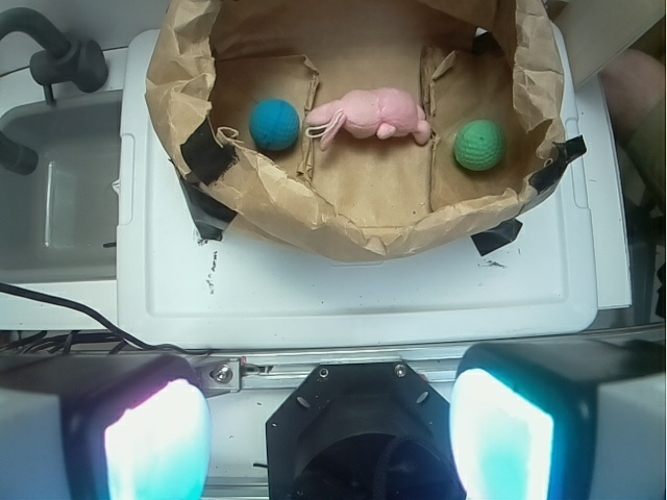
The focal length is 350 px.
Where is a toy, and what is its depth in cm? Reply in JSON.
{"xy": [375, 114], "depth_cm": 26.4}
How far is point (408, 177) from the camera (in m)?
0.291
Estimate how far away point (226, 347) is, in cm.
29.5
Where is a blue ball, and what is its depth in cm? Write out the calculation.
Position in the image: (274, 123)
Opposite edges: (274, 99), (274, 151)
Apparent size = 151 - 99 = 52 px
Actual size ≈ 4.1 cm
Depth = focal length × actual size / apparent size = 350 × 4.1 / 52 = 27.6 cm
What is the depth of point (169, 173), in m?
0.308
